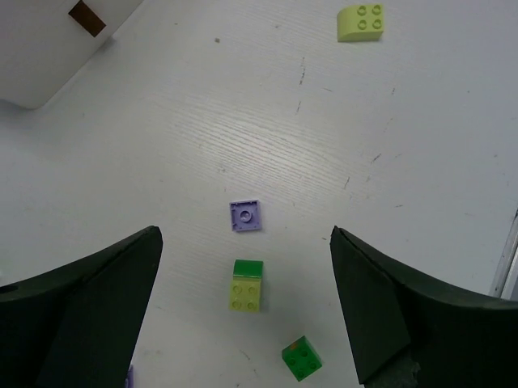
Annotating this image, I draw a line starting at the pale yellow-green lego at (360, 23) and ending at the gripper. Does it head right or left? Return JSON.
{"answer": "left"}
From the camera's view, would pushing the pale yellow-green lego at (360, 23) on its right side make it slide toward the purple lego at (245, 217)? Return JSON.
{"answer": "yes"}
